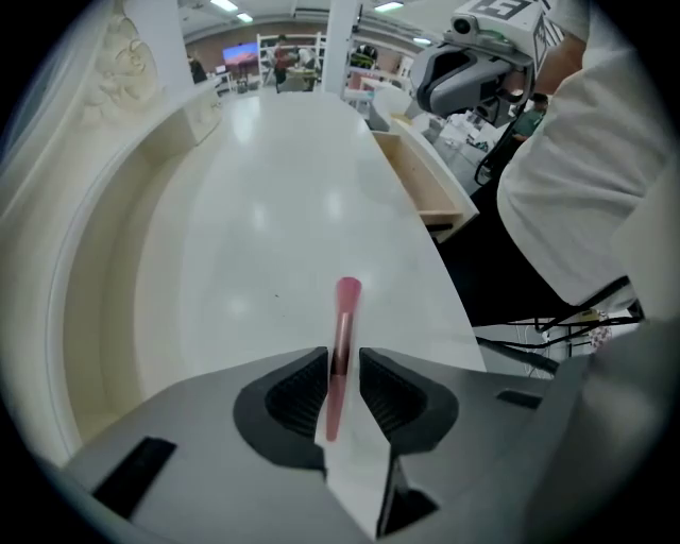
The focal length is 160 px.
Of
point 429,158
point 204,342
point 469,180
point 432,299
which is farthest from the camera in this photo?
point 469,180

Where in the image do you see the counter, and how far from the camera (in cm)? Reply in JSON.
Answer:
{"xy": [266, 214], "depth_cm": 14.5}

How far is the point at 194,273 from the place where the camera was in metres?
0.114

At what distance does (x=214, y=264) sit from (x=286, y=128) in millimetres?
259

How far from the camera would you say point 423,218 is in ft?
0.885

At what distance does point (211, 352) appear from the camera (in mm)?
95

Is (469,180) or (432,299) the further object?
(469,180)

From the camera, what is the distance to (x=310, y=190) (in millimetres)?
163

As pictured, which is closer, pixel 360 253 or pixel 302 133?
pixel 360 253

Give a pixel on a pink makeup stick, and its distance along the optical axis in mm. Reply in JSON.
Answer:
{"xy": [344, 315], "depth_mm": 118}

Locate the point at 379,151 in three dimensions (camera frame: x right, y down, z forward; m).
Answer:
(0.059, -0.184, 0.216)

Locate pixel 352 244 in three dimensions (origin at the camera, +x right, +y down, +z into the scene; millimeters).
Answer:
(9, -22, 145)

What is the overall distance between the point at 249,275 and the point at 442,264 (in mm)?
185

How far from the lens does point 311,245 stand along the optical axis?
0.457 feet

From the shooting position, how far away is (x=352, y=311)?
121 millimetres

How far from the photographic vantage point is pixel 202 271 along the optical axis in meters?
0.116

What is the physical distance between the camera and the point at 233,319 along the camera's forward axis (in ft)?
0.353

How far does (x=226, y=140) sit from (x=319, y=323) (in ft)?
1.046

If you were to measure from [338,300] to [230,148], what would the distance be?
277 millimetres
